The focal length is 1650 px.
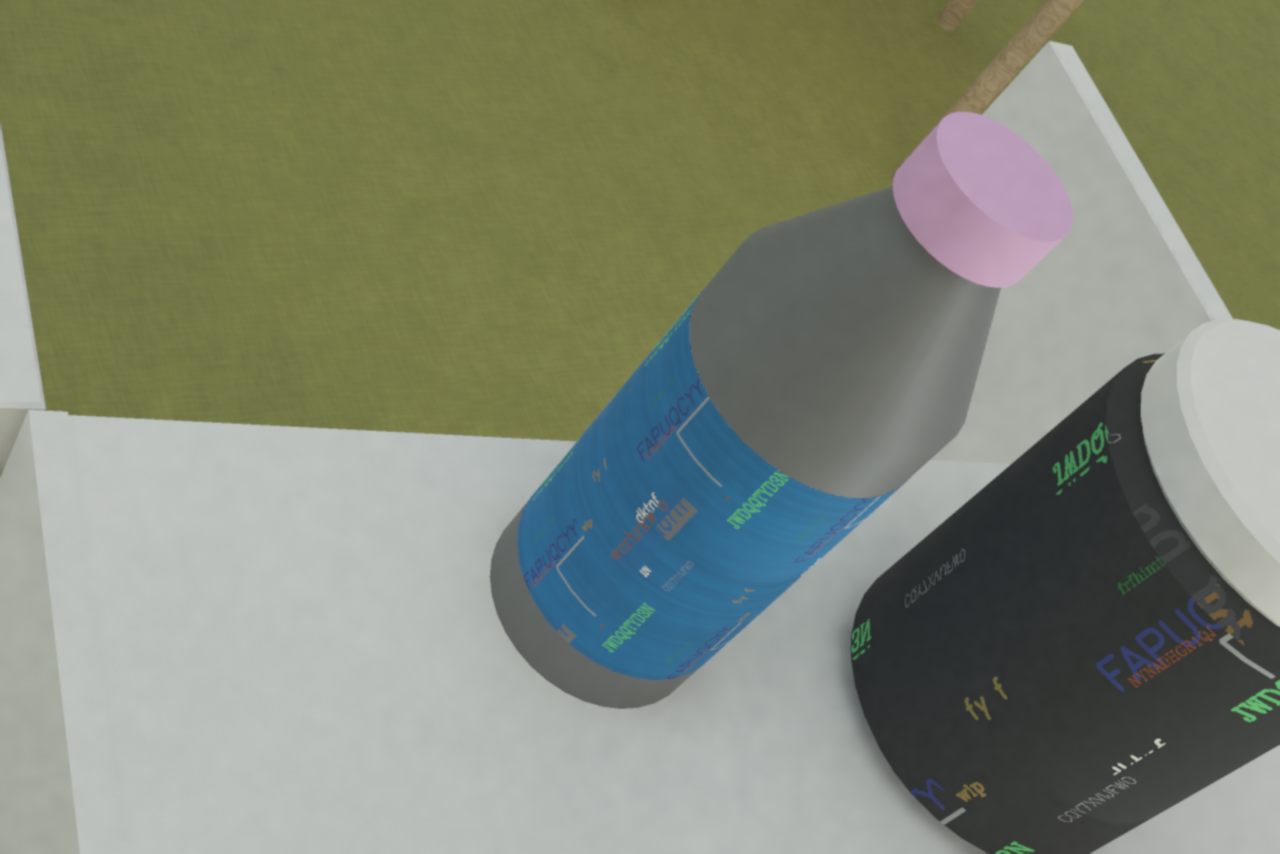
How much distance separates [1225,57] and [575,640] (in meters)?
2.385

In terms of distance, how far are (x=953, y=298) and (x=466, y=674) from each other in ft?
0.464

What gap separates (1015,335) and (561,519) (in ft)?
1.319

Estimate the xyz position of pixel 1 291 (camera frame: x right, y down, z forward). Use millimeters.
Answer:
(-141, -30, 363)

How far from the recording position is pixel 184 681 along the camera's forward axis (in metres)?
0.331

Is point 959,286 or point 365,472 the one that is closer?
point 959,286

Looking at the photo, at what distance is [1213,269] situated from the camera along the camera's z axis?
207.5 cm

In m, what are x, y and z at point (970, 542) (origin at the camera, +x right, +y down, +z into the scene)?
(0.078, 0.027, 0.390)

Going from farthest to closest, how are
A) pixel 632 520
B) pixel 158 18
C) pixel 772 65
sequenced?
1. pixel 772 65
2. pixel 158 18
3. pixel 632 520

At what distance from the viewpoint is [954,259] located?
0.945 feet

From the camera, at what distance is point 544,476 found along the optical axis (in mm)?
412

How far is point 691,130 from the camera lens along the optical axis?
5.513 ft

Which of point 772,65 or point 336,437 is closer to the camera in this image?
point 336,437

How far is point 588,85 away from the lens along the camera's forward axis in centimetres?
163.6

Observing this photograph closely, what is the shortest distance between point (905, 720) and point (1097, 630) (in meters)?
0.062

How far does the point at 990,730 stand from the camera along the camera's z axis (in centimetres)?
38.2

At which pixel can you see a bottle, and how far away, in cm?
[773, 418], 30.7 cm

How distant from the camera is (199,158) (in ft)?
4.323
